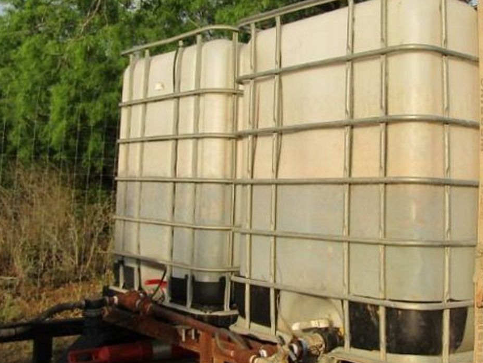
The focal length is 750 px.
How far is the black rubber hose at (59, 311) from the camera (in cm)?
453.1
